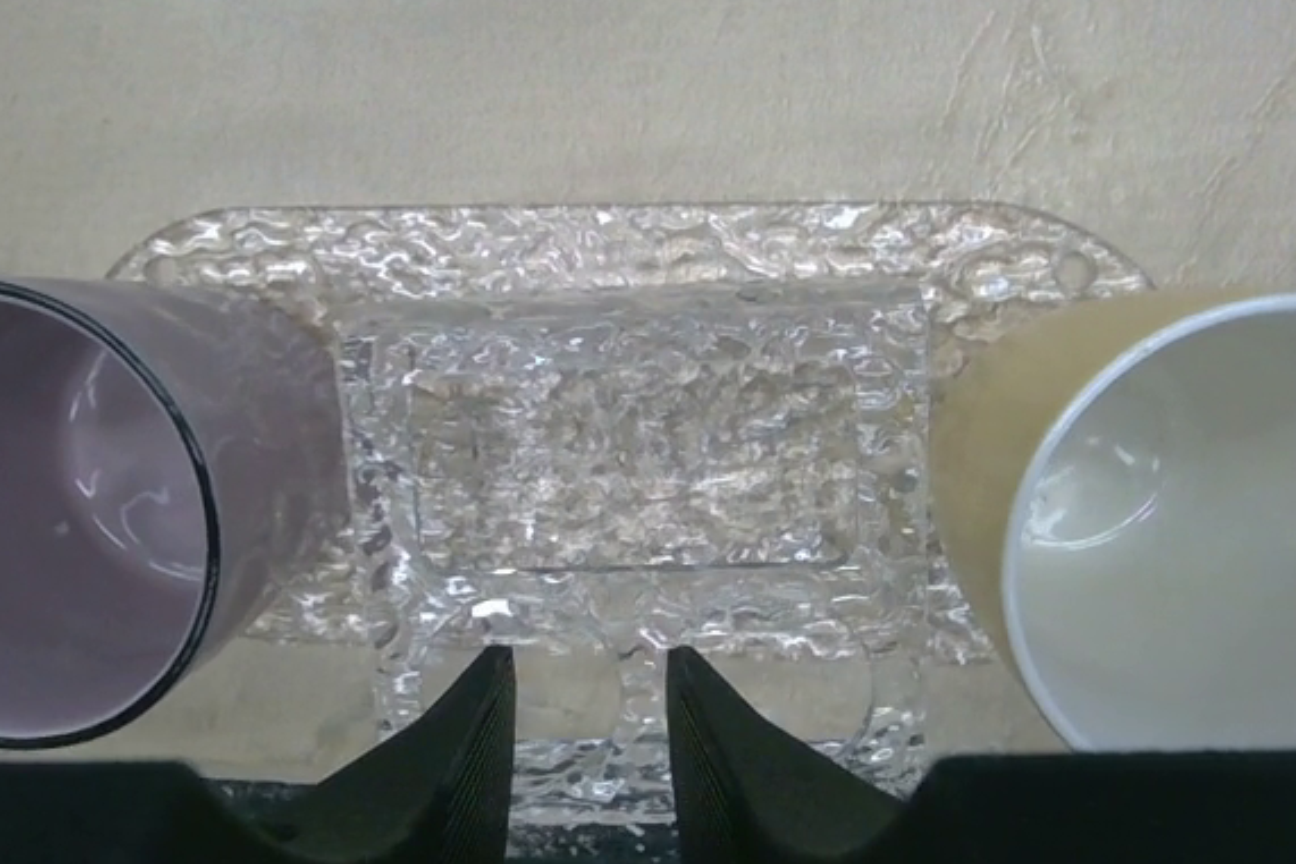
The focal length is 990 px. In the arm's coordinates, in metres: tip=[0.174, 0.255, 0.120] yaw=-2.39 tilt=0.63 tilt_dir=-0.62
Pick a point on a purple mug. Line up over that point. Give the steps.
Purple mug: pixel (39, 490)
Spot straight below the gripper: (657, 510)
Offset right in the image ≈ -0.154 m
Offset up in the image ≈ 0.008 m
Image right, in the arm's axes = (cos(yaw), sin(yaw)) = (cos(-2.39), sin(-2.39)) = (-0.731, -0.683)
Image up, in the arm's axes = (-sin(yaw), cos(yaw)) = (0.683, -0.731)
Move = offset right · image right + offset up · image up = -0.154 · (-0.731, -0.683) + 0.008 · (0.683, -0.731) = (0.118, 0.099) m
Goal = tip + move = (0.174, 0.255) + (0.118, 0.099) = (0.292, 0.354) m
Distance to move = √(0.118² + 0.099²) = 0.154 m
Already lined up (within 0.02 m)? 0.154 ≥ 0.02, so no
